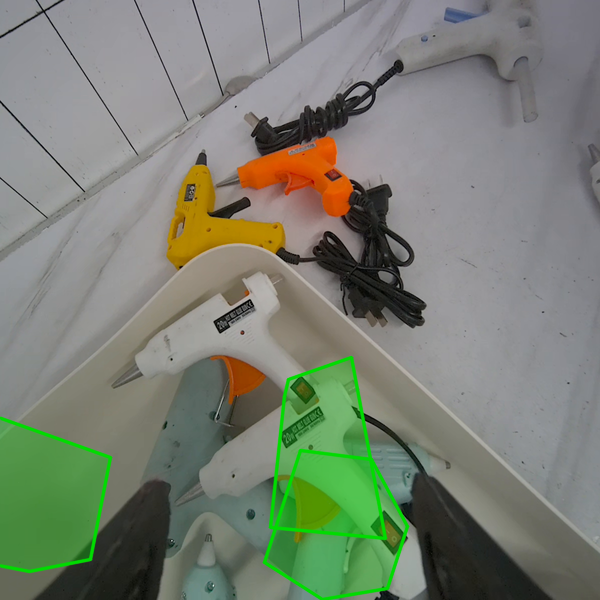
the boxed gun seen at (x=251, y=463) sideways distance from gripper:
Left by 0.6 inches
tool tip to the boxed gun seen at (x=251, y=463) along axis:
2.8 inches
